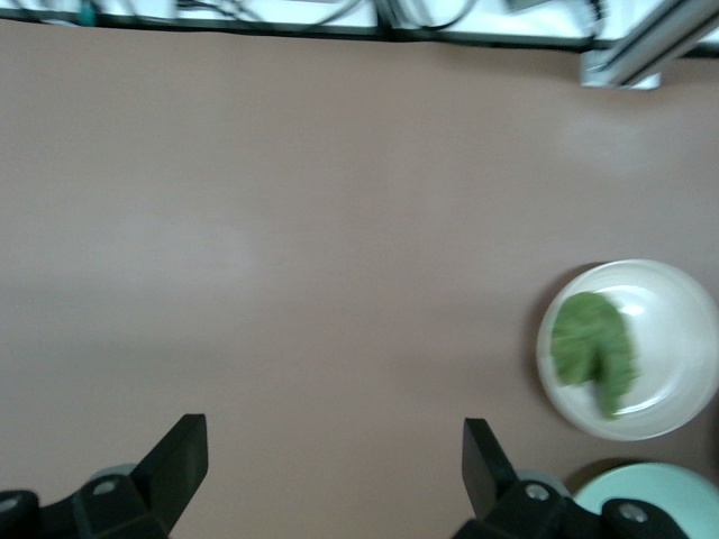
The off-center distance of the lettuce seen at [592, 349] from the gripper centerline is twenty-six centimetres right.
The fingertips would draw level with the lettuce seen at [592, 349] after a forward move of thirty-one centimetres.
